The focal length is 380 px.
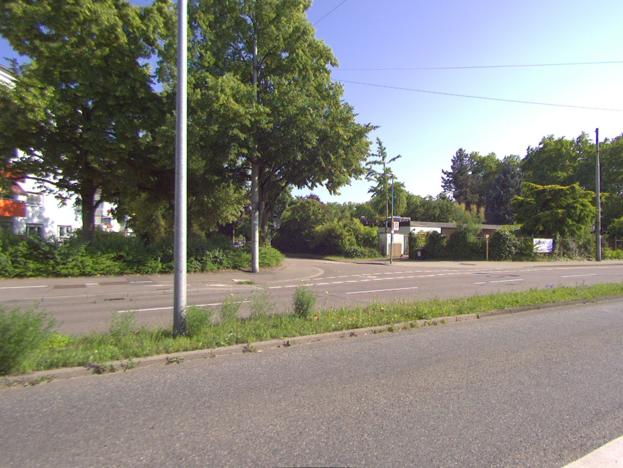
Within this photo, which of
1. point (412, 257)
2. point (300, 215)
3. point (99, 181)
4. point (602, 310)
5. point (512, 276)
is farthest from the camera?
point (300, 215)

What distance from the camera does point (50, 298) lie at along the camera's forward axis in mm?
10261

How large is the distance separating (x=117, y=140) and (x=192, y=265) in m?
6.53

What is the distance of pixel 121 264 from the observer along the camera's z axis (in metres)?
15.7

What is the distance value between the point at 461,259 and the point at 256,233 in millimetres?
16201

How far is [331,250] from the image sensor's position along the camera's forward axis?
37.8 metres

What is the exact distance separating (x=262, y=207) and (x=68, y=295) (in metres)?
10.8

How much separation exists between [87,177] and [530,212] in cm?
3190

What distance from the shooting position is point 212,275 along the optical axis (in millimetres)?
16014

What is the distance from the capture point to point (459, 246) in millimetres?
29979

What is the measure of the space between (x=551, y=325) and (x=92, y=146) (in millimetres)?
18666

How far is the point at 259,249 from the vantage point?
794 inches

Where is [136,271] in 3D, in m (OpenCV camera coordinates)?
(-7.20, 1.48, 15.93)

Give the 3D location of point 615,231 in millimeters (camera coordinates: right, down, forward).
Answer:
(29539, -211, 36652)

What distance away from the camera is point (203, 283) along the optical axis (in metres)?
13.5

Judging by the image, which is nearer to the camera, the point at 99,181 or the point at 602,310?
the point at 602,310

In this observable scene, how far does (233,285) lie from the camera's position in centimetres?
1308

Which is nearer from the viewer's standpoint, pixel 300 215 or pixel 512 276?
pixel 512 276

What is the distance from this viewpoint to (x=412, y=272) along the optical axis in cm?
1828

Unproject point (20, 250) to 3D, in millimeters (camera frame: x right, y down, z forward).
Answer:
(-10665, 570, 14289)

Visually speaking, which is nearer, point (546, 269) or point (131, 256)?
point (131, 256)

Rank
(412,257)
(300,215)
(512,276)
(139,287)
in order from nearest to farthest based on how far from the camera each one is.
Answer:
(139,287) < (512,276) < (412,257) < (300,215)

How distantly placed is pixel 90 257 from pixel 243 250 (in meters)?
6.58
